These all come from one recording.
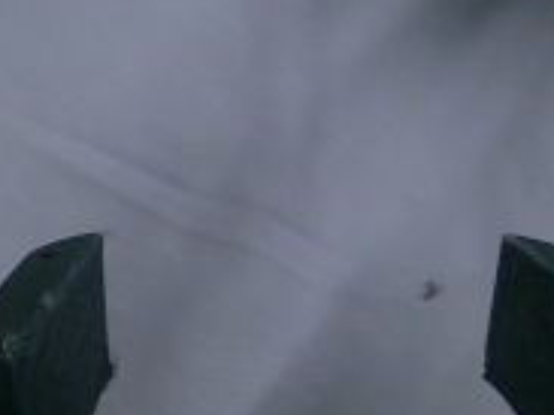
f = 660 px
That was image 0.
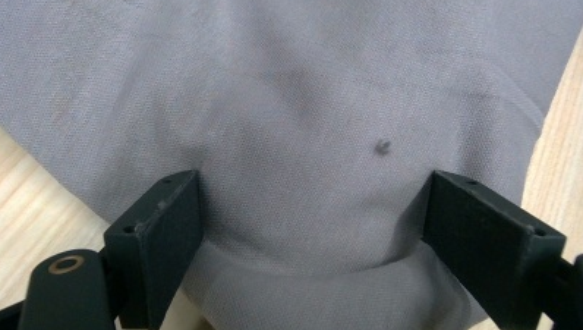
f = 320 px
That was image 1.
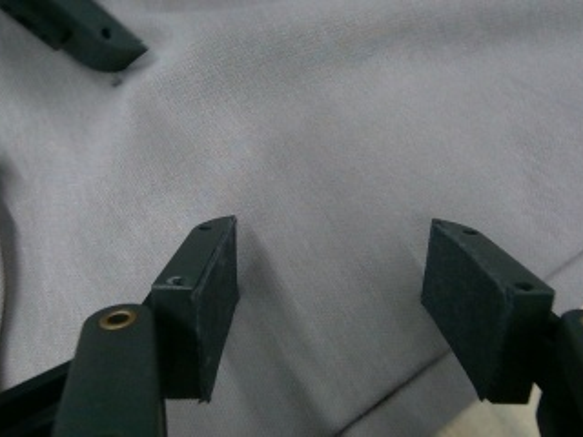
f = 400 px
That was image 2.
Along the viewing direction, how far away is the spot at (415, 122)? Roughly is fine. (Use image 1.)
10 centimeters.
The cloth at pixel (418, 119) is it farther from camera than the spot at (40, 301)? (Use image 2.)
Yes.
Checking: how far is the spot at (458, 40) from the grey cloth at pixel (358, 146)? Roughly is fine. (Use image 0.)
6 centimeters.
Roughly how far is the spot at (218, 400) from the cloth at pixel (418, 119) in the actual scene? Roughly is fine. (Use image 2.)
10 centimeters.
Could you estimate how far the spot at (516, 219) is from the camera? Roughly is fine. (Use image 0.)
20 centimeters.
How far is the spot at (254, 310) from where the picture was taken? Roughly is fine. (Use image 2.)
9 centimeters.
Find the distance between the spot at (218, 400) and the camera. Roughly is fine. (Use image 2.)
9 centimeters.
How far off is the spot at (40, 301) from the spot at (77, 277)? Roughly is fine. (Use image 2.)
1 centimeter.
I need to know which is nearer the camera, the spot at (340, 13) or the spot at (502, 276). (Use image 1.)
The spot at (502, 276).
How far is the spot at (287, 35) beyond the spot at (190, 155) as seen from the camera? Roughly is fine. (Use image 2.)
3 centimeters.
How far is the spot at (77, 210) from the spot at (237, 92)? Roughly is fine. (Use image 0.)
6 centimeters.
